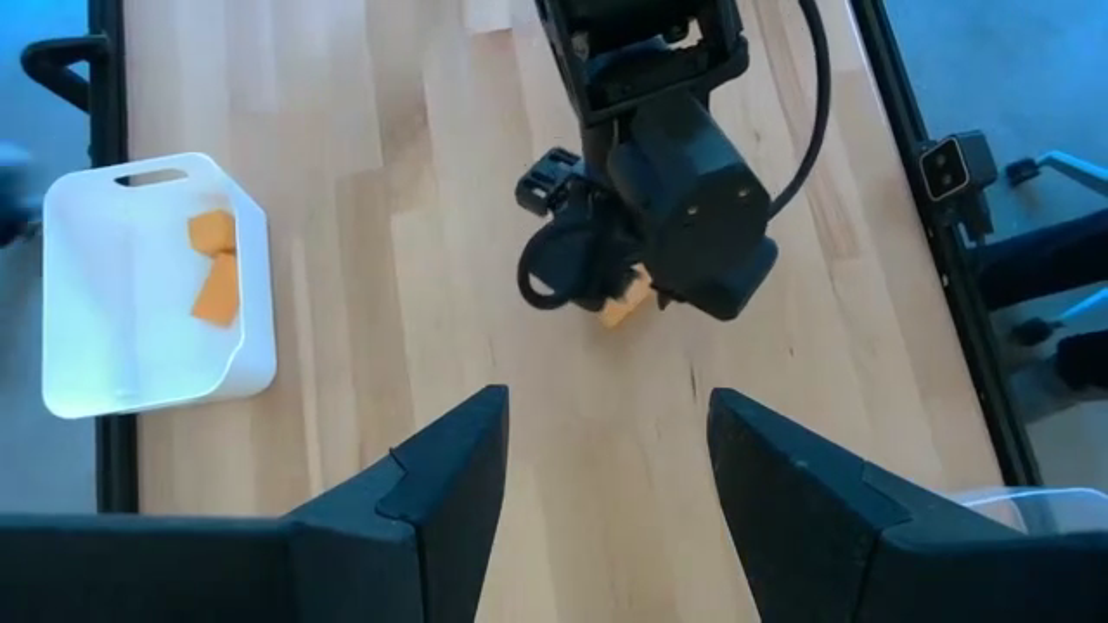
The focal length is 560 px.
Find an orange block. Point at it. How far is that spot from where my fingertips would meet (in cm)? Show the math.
Where the fingertips would meet: at (611, 416), depth ≈ 11.0 cm
Orange block: at (210, 225), depth ≈ 49.1 cm
Forward = object depth - fingertip depth = 49.1 - 11.0 = 38.1 cm
Right of the fingertips ≈ -31.8 cm
Down from the fingertips ≈ -10.0 cm
Distance = √(forward² + right² + down²) = √(38.1² + (-31.8)² + (-10.0)²) = 50.6 cm
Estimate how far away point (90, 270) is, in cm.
47.1
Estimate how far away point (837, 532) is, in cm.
6.5
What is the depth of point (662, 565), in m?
0.451
